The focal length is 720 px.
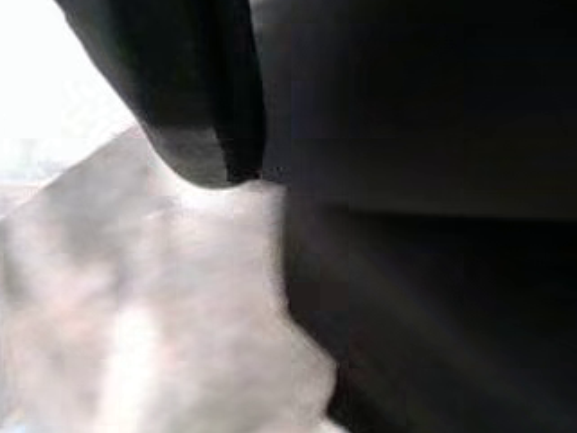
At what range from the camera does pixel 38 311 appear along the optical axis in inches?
24.39

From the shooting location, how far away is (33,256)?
618mm

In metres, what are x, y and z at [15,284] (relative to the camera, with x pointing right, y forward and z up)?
(-0.229, 0.618, -0.058)

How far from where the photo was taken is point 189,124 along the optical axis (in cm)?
7.1

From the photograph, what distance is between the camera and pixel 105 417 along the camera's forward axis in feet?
2.049

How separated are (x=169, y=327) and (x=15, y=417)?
15.2 centimetres

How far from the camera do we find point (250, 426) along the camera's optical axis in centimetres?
62.7

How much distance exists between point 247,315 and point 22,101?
10.20 inches

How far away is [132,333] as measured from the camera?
2.042 feet

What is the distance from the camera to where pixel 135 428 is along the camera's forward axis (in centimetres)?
62.5

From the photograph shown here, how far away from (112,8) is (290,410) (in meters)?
0.595

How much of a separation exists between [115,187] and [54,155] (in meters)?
0.057

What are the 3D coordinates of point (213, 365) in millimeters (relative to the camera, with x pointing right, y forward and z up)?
(-65, 624, -130)

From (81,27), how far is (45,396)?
616mm

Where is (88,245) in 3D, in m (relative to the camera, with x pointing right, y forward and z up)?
(-0.168, 0.619, -0.025)

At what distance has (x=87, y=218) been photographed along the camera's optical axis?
61.8 cm

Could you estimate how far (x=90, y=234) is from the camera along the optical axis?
0.619 m

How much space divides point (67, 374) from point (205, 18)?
611 millimetres
